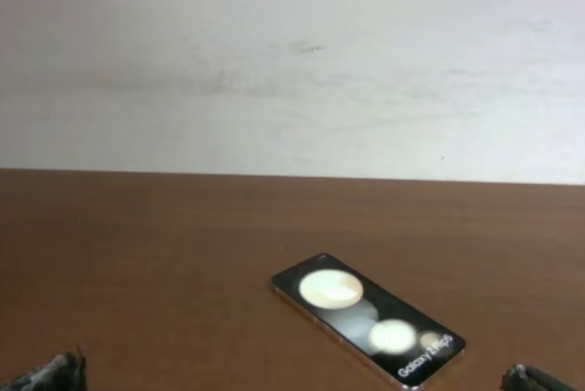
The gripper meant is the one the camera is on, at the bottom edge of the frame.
Figure out whether the phone at column 402, row 343 lies left or right of the hand.
Right
Along the gripper's pointing direction, would the phone at column 402, row 343 lie beyond a 8.8 centimetres advance? Reply YES or NO.
YES
